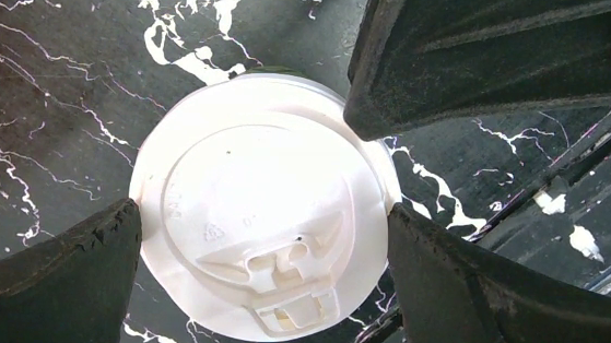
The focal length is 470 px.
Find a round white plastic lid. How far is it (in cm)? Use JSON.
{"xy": [267, 193], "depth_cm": 14.4}
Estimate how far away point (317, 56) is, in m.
0.243
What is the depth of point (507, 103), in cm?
10.8
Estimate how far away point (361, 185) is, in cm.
14.3
